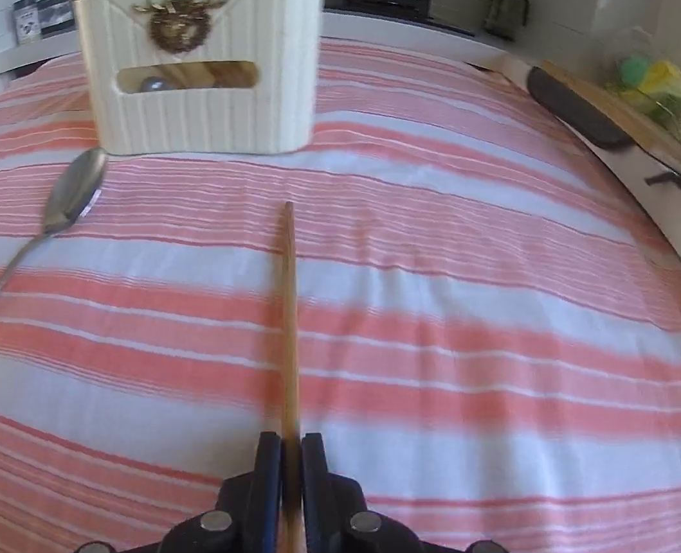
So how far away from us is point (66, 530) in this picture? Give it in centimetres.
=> 8.1
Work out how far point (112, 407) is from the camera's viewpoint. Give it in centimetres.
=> 11.7
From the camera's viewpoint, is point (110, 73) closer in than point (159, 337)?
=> No
